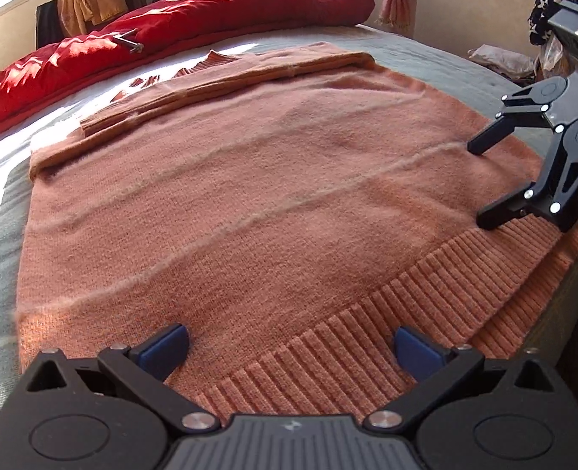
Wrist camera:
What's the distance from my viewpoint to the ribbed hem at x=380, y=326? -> ~0.141 meters
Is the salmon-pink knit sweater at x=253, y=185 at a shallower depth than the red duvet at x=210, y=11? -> Yes
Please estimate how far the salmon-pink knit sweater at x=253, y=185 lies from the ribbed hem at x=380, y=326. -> ~0.129 meters
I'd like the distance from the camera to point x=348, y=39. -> ~0.667 meters
